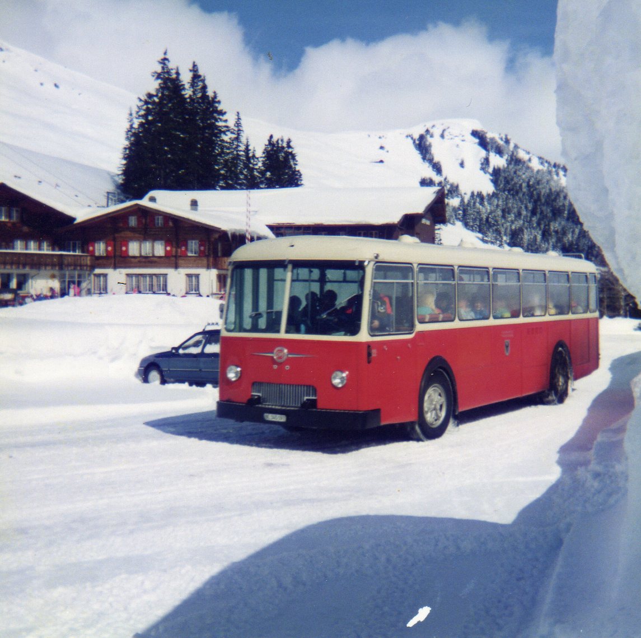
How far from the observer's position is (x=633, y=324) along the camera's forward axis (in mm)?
42031

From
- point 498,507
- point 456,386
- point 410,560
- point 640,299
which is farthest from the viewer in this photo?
point 456,386

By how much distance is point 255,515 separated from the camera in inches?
254

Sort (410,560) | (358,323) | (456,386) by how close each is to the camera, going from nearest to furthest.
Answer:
(410,560)
(358,323)
(456,386)

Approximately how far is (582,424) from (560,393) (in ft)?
8.60

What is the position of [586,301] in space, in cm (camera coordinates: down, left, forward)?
(-37, -544, 1602)

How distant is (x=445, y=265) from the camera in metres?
10.8

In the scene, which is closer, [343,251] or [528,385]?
[343,251]

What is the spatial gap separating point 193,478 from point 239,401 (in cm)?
209

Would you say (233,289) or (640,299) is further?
(233,289)

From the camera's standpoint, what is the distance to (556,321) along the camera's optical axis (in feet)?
46.7

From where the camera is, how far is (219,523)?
6.21 m

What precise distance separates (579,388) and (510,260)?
5260mm

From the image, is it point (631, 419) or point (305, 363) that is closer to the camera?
point (631, 419)

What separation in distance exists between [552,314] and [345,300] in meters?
6.14

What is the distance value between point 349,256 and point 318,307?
27.9 inches

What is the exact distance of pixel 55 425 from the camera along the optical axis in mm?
11234

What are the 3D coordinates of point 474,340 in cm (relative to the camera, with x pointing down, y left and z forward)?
(31, -224, 1141)

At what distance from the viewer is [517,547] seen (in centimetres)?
561

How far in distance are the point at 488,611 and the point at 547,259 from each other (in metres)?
10.6

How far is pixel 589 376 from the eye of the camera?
19391 mm

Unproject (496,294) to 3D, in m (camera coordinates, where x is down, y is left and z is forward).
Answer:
(-0.38, -2.73, 12.12)

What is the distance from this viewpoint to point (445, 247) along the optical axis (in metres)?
11.2
